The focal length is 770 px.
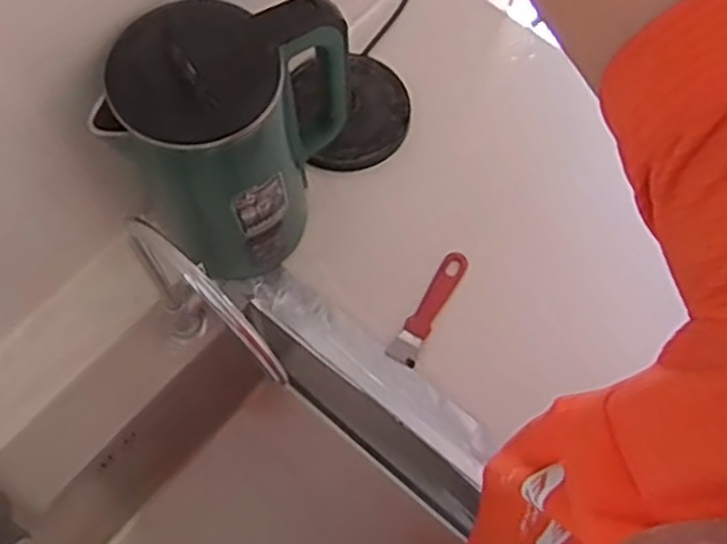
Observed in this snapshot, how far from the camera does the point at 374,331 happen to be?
2.370 ft

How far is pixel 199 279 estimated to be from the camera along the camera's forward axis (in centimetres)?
46.0

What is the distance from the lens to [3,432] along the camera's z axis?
701 mm

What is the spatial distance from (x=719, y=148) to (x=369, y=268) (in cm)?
59.4

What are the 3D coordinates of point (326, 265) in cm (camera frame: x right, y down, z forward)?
(-3.7, -0.6, 76.0)

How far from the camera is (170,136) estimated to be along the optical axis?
550mm

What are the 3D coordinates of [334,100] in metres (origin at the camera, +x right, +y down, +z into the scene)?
(-0.026, -0.152, 0.677)

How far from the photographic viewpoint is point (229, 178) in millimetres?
627

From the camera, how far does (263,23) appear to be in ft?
1.911

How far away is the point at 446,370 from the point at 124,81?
365mm

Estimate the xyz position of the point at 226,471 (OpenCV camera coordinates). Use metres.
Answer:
(-0.238, 0.348, 1.334)

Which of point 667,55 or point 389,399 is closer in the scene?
point 667,55

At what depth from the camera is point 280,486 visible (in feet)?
4.466

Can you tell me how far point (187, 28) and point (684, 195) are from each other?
462 mm

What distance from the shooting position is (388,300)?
29.20 inches

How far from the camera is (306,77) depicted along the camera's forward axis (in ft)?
2.215

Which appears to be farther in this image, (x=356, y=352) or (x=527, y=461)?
(x=356, y=352)

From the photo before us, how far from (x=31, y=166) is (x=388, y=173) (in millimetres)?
344

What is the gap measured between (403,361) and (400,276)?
0.093 m

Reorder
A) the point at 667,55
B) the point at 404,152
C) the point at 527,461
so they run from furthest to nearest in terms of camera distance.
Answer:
1. the point at 404,152
2. the point at 527,461
3. the point at 667,55

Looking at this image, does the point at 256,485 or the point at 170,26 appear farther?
the point at 256,485

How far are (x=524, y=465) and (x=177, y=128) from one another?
34.8 cm

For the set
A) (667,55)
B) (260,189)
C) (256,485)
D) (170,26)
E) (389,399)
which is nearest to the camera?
(667,55)
